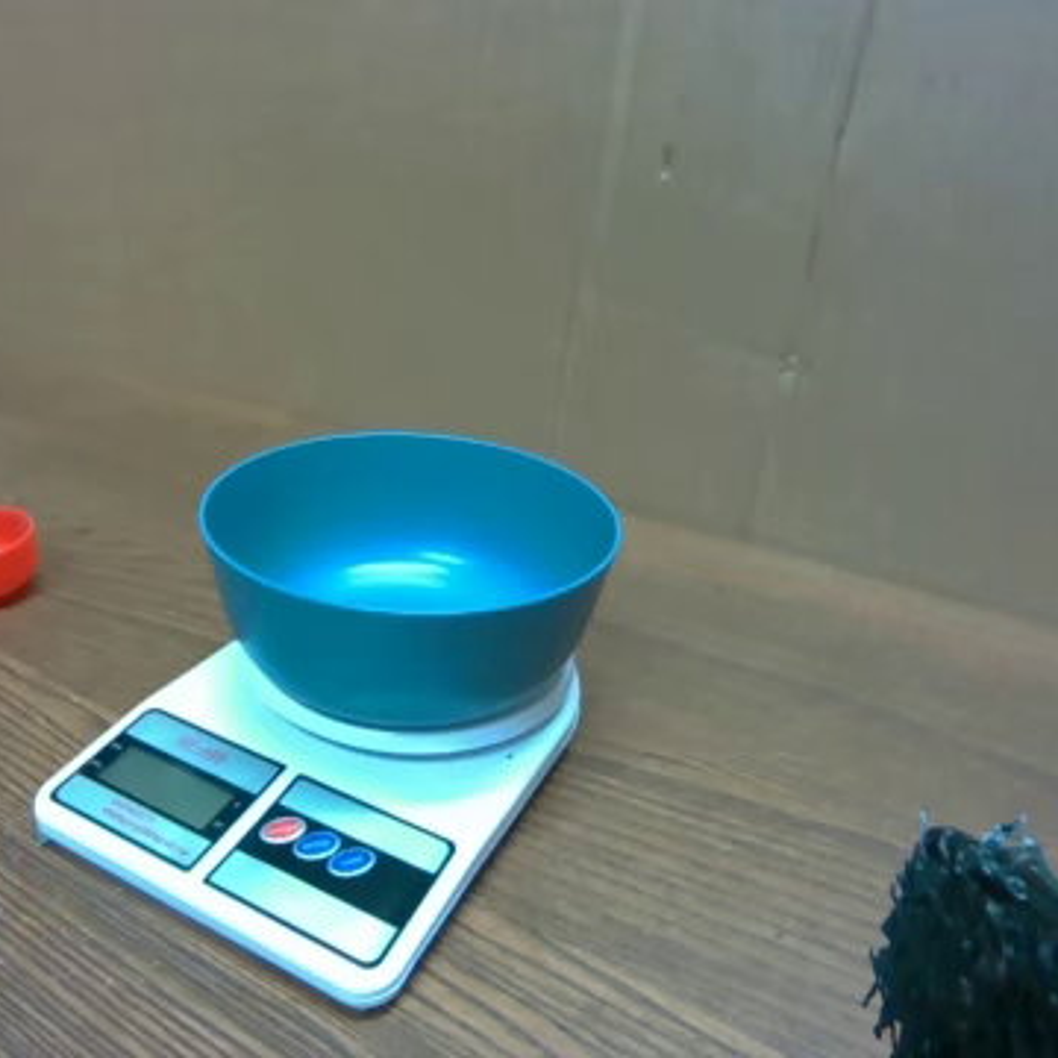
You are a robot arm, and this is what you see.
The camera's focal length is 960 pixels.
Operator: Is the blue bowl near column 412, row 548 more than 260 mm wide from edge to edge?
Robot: no
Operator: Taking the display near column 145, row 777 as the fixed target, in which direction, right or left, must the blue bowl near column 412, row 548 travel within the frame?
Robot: left
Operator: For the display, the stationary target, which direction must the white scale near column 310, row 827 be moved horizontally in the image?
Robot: left
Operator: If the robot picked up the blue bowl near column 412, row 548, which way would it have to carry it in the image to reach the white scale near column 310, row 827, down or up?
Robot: down
